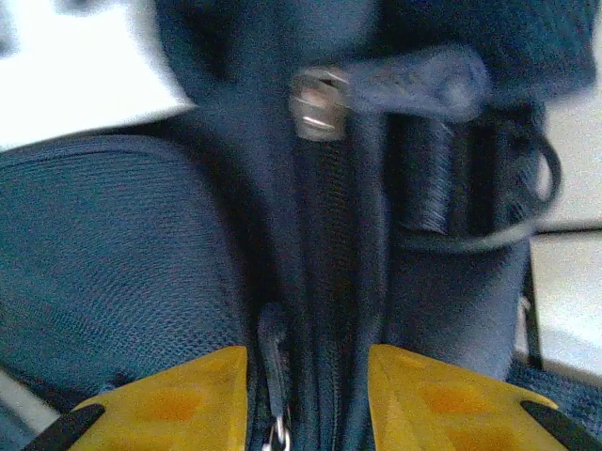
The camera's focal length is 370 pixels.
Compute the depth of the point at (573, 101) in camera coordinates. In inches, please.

From the lens, the point at (573, 101) is about 4.2 inches away.

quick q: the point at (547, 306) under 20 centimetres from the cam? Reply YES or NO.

YES

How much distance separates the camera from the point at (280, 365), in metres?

The estimated depth of the point at (280, 365) from the camera is 0.101 metres.

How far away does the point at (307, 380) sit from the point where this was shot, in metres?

The distance between the lens and the point at (307, 380) is 0.104 metres.

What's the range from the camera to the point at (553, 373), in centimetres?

Along the camera's viewing axis, the point at (553, 373) is 11.4 centimetres out.

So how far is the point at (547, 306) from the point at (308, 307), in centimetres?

The vector from the point at (547, 306) to the point at (308, 307) has a length of 7.6 centimetres.

